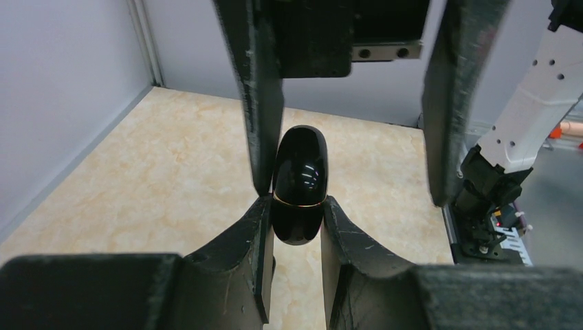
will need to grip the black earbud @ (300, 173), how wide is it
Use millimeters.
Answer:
roughly 22 mm
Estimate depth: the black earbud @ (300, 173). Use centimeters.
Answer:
roughly 11.6 cm
